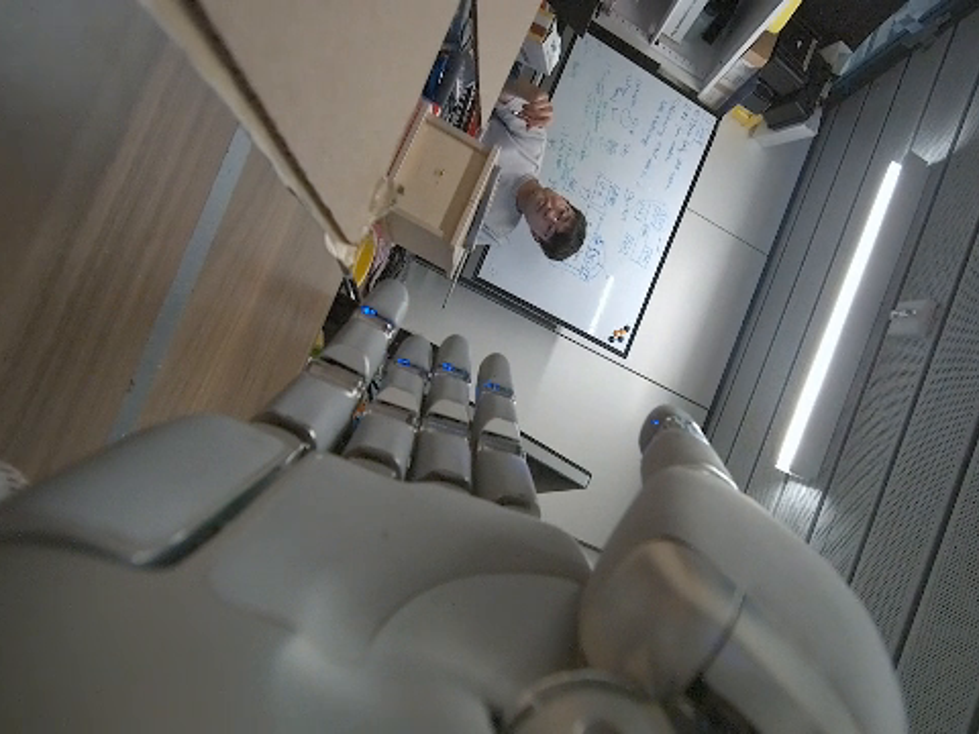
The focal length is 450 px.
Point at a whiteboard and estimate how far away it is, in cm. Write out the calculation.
Location: (633, 129)
Endpoints: (550, 315), (652, 74)
Apparent size = √((652 − 550)² + (315 − 74)²) = 262 px
Real size ≈ 114.3 cm
Distance = focal length × real size / apparent size = 450 × 114.3 / 262 = 196.3 cm
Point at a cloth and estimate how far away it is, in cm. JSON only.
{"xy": [519, 139], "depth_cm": 161.0}
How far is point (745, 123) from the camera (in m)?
2.375
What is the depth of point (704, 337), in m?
2.411
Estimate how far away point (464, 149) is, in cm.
58.8
